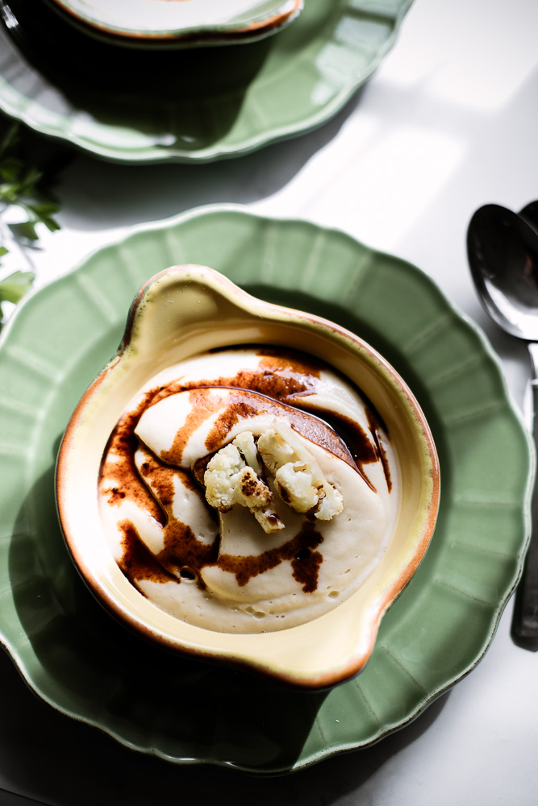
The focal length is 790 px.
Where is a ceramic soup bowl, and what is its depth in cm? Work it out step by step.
Pixel: (263, 327)
Opposite edges: (150, 282), (350, 675)
Apparent size = √((350 - 150)² + (675 - 282)²) = 441 px
Actual size ≈ 17.0 cm
Depth = focal length × actual size / apparent size = 790 × 17.0 / 441 = 30.5 cm
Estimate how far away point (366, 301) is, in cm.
34.4
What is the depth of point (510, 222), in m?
0.383
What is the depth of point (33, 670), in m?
0.313
